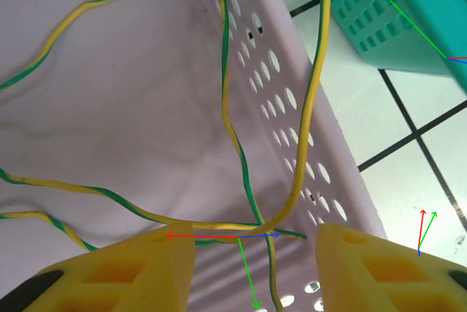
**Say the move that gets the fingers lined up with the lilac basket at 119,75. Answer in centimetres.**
Pointing the fingers straight at the lilac basket at 119,75 calls for a shift of 7.4 centimetres to the left and 2.0 centimetres up.

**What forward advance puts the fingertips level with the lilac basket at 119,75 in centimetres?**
The along-axis distance from the fingertips to the lilac basket at 119,75 works out to 9.6 centimetres.

